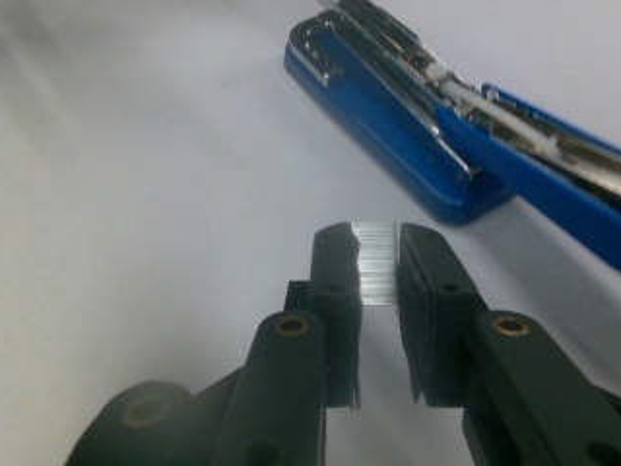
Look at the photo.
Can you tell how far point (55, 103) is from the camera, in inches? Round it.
9 inches
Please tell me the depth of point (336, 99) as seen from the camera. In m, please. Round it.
0.18 metres
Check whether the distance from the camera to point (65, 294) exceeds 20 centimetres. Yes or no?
no
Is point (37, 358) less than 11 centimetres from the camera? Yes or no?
no
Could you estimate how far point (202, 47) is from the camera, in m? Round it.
0.23 metres
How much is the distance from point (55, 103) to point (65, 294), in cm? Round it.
11 centimetres
